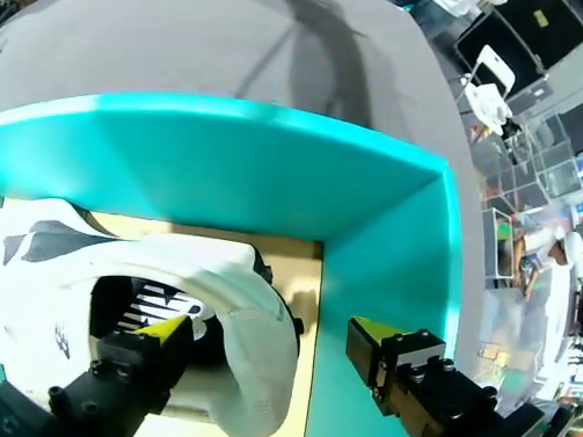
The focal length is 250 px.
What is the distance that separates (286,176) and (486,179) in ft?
6.886

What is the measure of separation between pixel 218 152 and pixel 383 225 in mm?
95

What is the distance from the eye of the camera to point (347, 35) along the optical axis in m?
0.305

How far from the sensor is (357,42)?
30.7 cm

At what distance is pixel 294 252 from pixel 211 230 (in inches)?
2.80

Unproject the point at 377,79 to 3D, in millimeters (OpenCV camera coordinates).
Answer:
(122, -197, 292)

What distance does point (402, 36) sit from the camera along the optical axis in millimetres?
365

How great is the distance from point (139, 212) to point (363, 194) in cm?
15.6

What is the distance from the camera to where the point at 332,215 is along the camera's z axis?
146 millimetres

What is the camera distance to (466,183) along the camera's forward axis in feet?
0.996

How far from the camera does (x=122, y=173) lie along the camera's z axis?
10.0cm

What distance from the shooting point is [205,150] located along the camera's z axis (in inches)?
3.32

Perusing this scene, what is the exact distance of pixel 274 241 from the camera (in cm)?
20.1

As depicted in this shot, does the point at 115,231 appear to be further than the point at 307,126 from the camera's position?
Yes

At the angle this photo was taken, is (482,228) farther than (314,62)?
Yes

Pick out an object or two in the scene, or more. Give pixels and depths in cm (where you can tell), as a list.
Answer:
- box wall (383, 255): 12.8 cm
- shoe (129, 290)

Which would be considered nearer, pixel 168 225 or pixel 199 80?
pixel 168 225

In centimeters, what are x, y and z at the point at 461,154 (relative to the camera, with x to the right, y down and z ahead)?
(27.5, -10.6, 31.7)
